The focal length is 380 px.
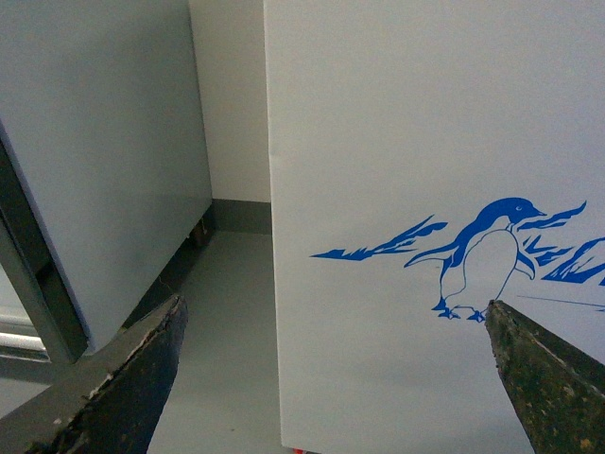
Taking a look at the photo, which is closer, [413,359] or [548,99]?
[548,99]

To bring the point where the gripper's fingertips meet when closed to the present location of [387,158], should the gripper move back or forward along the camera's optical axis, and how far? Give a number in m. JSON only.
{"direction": "forward", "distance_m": 0.183}

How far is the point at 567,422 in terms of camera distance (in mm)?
73

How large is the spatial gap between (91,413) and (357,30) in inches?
9.87

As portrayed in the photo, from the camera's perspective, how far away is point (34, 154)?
45.1 centimetres

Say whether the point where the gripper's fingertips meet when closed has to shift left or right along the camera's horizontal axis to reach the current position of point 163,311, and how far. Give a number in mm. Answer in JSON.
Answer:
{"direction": "left", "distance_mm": 41}

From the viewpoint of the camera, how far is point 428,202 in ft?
0.980

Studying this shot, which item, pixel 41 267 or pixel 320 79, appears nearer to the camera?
pixel 320 79

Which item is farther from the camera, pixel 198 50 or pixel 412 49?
pixel 198 50

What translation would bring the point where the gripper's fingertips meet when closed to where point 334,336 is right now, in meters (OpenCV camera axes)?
(0.024, 0.085, 0.286)

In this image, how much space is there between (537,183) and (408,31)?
0.145 m

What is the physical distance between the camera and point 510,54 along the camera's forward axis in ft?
0.783

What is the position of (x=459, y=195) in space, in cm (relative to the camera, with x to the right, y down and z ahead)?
(12.2, -2.9, 29.1)

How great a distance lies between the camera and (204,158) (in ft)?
3.205

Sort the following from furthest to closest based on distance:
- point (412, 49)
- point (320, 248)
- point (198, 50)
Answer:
point (198, 50) > point (320, 248) > point (412, 49)

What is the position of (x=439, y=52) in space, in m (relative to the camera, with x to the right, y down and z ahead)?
(0.089, -0.116, 0.242)

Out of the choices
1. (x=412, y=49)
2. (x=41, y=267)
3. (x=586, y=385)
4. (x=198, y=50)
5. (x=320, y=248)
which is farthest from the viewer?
(x=198, y=50)

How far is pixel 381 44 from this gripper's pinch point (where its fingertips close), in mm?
206

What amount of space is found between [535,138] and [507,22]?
0.080 meters

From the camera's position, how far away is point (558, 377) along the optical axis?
0.244 ft

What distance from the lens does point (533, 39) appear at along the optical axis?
233mm

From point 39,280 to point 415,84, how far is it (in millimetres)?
510

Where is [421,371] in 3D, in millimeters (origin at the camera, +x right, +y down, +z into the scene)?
(124, 145, 393)

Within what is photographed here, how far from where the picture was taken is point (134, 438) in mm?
76

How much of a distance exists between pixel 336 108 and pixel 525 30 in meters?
0.125

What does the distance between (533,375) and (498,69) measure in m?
0.227

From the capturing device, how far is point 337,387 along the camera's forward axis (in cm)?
43.2
